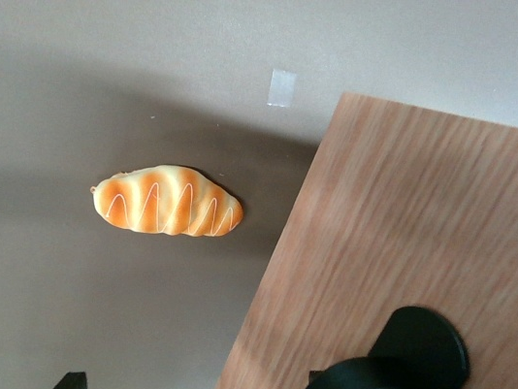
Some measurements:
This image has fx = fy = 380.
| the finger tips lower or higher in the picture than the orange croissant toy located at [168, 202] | lower |
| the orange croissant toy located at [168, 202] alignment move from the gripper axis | 0.03 meters left, 0.06 meters up |
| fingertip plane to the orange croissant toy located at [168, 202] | 0.17 meters |
